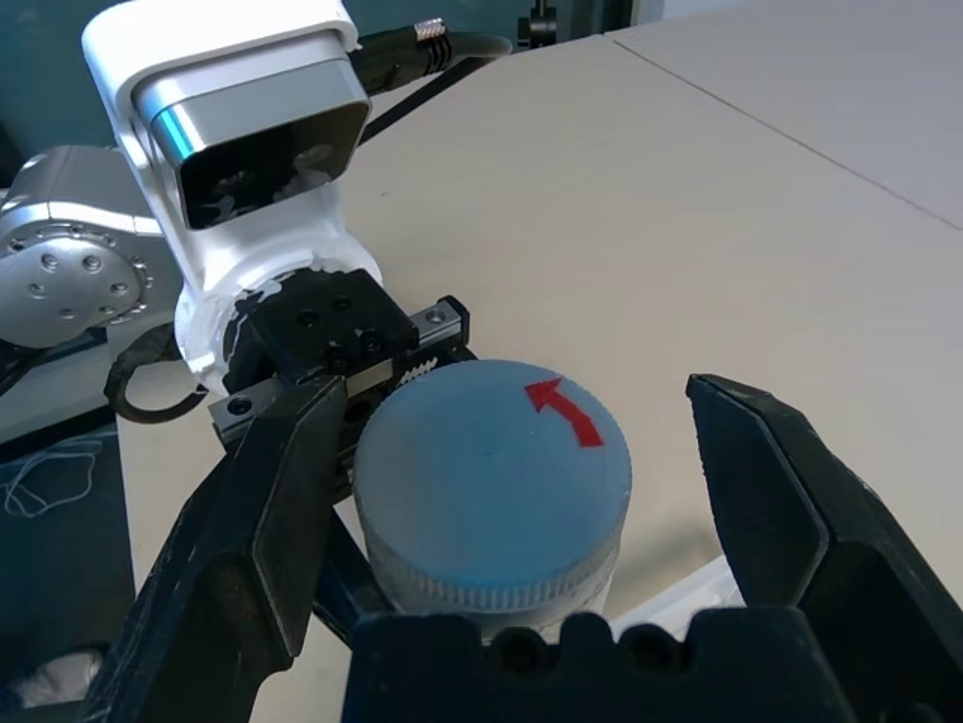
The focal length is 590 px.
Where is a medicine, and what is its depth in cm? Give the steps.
Pixel: (492, 467)
Opposite edges: (356, 469), (622, 525)
Size in the image = sqrt((622 - 356)**2 + (525 - 469)**2) = 272 px
Physical size ~ 4.7 cm
Depth = focal length * physical size / size in the image = 590 * 4.7 / 272 = 10.2 cm
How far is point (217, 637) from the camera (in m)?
0.08
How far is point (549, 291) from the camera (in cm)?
43.9
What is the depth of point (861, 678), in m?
0.07
